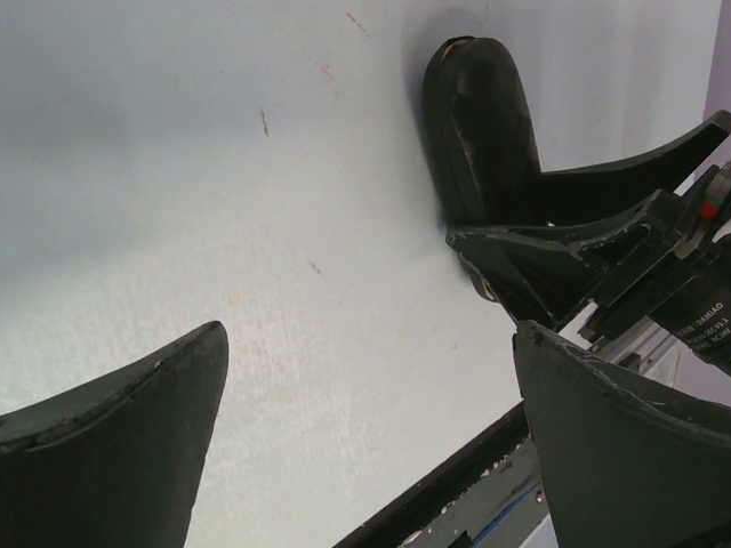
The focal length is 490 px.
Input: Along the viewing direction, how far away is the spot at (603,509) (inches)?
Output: 3.6 inches
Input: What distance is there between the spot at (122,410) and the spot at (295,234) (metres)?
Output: 0.142 metres
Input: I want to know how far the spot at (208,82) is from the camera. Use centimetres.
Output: 18.2 centimetres
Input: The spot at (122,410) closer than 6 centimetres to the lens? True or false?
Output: false
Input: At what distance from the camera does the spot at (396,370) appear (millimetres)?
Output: 291 millimetres
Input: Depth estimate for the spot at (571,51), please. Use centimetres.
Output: 35.4 centimetres
